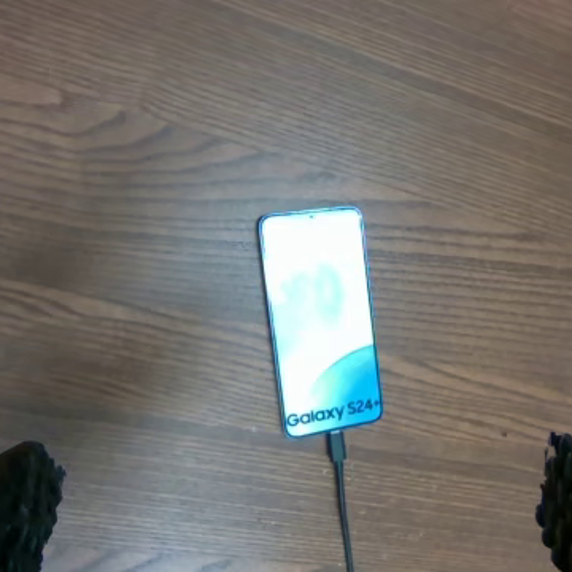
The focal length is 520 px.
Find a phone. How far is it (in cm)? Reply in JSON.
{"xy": [312, 239], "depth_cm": 36.0}
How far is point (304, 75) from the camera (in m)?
0.36
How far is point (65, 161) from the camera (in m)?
0.32
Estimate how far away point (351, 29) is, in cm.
37.4
